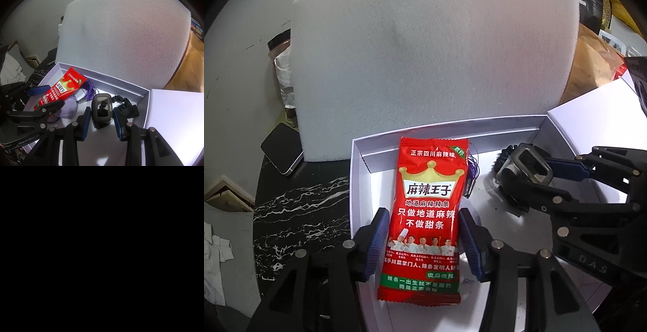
deeper of point 64,106 and point 93,73: point 93,73
deeper of point 91,51 and point 67,42: point 67,42
deeper of point 138,60 and the purple tassel at 89,94: the purple tassel at 89,94
point 114,111 z-depth: 10.4 cm
measured depth of point 101,29: 12.1 cm
